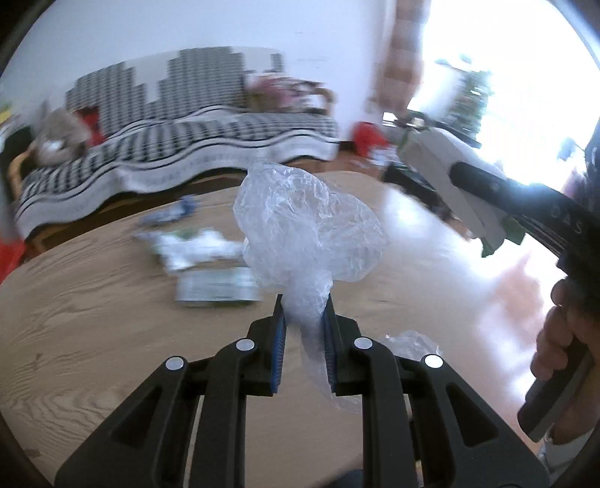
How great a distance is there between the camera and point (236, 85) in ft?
3.683

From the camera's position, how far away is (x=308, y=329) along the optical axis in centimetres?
9.7

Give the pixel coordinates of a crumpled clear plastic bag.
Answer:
(303, 222)

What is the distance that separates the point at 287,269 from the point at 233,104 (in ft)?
4.655

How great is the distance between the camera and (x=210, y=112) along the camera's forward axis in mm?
1097

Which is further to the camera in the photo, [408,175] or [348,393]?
[408,175]

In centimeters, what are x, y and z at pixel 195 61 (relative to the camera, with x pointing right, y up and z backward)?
(-61.8, 106.9, -92.7)

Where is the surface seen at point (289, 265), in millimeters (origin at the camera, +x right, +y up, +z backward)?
(-5, -10, -104)

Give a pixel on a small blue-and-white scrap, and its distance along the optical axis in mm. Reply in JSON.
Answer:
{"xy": [171, 213], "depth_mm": 380}

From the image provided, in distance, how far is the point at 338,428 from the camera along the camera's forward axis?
177 mm

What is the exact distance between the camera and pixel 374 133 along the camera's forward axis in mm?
2051

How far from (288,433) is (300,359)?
0.292 ft

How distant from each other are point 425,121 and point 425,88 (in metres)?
0.406

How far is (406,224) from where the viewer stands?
47.4 centimetres

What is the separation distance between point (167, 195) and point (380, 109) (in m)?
2.291

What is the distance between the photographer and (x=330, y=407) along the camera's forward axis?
19.5 centimetres

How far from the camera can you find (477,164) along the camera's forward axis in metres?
0.129

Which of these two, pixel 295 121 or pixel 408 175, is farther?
pixel 408 175

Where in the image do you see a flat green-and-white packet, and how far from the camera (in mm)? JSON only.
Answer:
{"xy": [217, 286], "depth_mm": 286}
